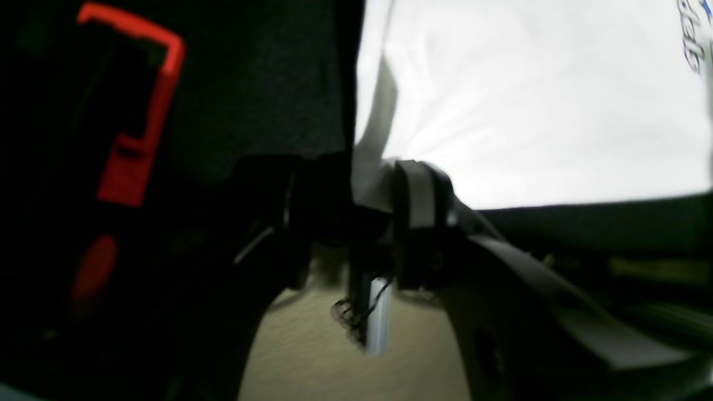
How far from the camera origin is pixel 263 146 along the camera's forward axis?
0.118 metres

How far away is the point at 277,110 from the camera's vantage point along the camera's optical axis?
0.390 ft

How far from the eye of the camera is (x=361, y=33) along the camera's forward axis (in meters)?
0.125

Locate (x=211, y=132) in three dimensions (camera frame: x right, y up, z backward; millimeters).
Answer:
(-56, 26, -112)

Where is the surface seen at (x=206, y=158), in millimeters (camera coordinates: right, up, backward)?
(-58, 17, -112)

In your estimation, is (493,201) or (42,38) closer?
(42,38)

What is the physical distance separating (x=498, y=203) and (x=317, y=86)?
101 mm

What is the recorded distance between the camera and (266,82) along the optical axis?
0.382 ft

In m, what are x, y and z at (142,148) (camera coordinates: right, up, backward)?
(-0.076, 0.019, -0.103)

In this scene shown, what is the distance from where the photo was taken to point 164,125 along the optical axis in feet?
0.348

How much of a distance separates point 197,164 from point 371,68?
7.7cm

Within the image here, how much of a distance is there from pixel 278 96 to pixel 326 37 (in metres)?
0.031

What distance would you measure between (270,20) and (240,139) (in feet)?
0.153

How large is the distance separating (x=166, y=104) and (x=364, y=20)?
0.272 feet

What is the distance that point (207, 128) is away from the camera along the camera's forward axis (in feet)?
0.364

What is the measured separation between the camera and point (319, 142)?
0.404ft

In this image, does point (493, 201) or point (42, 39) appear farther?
point (493, 201)

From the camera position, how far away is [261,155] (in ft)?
0.388

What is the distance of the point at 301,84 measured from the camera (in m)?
0.121
